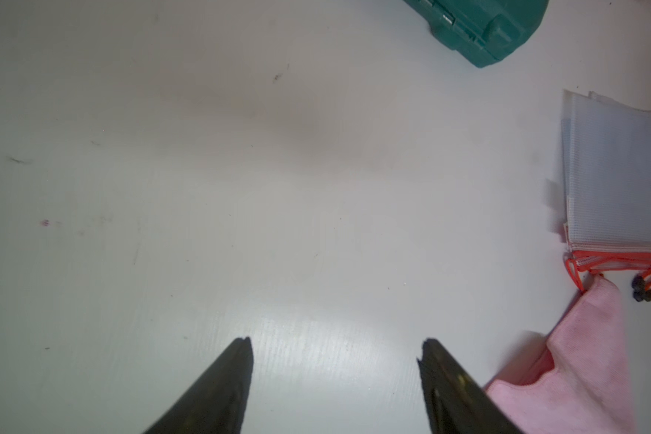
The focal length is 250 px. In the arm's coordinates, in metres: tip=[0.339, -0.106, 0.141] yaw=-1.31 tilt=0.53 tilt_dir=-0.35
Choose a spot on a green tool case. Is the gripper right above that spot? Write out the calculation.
Green tool case: pixel (482, 21)
Where the gripper would land: (288, 267)
Error right in the image: about 0.156 m
Error up in the image: about 0.195 m
Image right, in the arm's axes = (cos(yaw), sin(yaw)) = (cos(-1.31), sin(-1.31)) = (0.258, -0.966)
Image up, in the arm's axes = (-sin(yaw), cos(yaw)) = (0.966, 0.258)
Move = error right * image right + error up * image up = 0.156 * (0.258, -0.966) + 0.195 * (0.966, 0.258) = (0.229, -0.100) m
New position = tip + move = (0.339, -0.106) + (0.229, -0.100) = (0.568, -0.206) m
Length of the move = sqrt(0.229^2 + (-0.100)^2) = 0.250 m
Lined up (within 0.02 m)? 0.250 >= 0.02, so no
